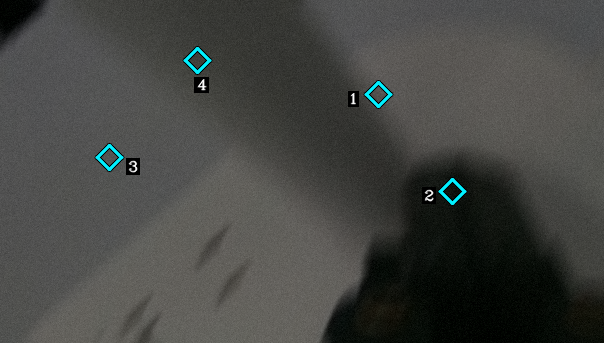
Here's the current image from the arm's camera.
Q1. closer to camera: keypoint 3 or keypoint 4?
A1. Between keypoint 3 and keypoint 4, the one closer to the camera is keypoint 4.

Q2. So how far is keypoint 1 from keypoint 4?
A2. Measured in 3D, the distance from keypoint 1 to keypoint 4 is 7.7cm.

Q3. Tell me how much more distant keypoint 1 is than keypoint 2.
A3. Relative to keypoint 2, keypoint 1 is further back by 5.9cm.

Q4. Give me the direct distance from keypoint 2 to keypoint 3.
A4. Going straight from keypoint 2 to keypoint 3 covers 18.2cm.

